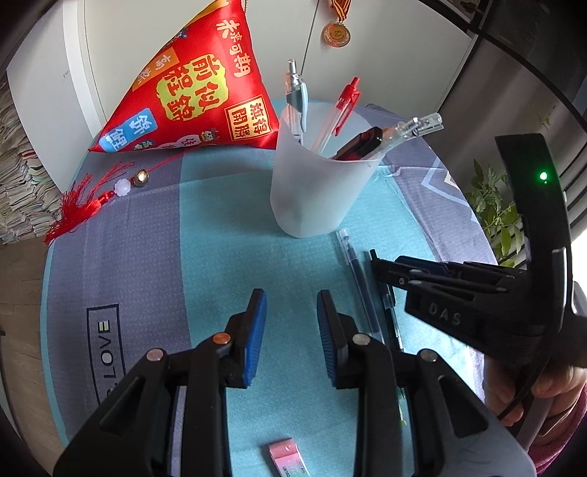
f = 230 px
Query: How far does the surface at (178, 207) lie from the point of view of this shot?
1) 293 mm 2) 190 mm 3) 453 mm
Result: 2
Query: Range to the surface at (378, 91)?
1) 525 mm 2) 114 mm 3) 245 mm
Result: 1
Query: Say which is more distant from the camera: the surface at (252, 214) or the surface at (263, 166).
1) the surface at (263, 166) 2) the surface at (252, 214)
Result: 1
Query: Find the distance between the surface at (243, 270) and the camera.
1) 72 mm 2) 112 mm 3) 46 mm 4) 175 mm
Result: 4
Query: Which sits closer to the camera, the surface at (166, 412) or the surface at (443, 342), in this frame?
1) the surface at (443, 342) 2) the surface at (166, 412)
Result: 2
